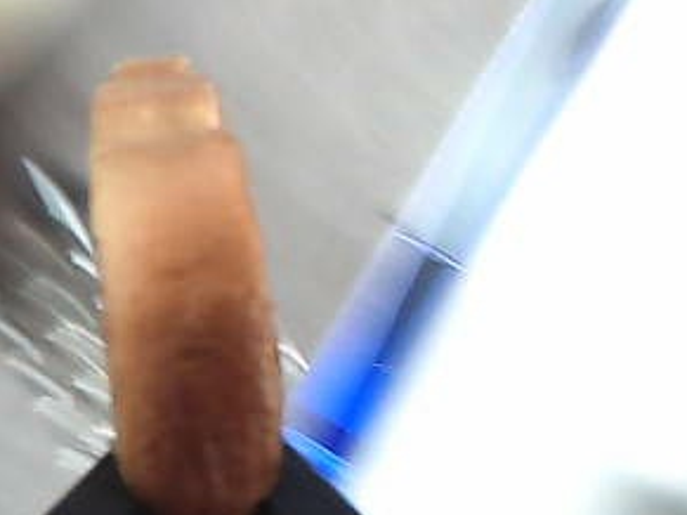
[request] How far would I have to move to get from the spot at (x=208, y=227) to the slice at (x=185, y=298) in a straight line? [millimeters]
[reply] 7 millimeters
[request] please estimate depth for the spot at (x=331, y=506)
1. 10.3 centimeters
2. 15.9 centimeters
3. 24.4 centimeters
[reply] 1
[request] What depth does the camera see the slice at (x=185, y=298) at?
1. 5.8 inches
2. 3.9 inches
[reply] 2
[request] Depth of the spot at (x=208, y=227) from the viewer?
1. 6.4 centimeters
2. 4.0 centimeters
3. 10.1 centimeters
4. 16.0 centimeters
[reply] 3
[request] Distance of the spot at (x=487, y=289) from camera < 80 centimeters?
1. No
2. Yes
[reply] 2
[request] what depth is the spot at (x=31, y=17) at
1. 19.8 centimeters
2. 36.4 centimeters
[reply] 2
